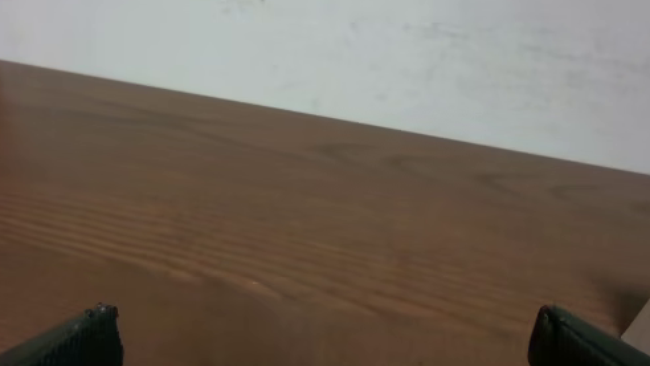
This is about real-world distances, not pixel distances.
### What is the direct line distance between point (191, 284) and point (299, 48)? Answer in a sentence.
Taking depth into account, point (191, 284) and point (299, 48) are 37.5 cm apart.

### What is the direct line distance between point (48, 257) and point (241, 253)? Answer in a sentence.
Taking depth into account, point (48, 257) and point (241, 253) are 14.7 cm apart.

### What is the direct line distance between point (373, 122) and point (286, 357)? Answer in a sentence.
Taking depth into account, point (373, 122) and point (286, 357) are 40.9 cm apart.

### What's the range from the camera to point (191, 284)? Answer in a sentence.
Looking through the camera, point (191, 284) is about 32.3 cm away.

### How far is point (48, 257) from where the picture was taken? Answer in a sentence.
The camera sees point (48, 257) at a depth of 32.6 cm.

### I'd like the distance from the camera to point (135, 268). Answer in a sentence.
From where the picture was taken, point (135, 268) is about 32.9 cm away.

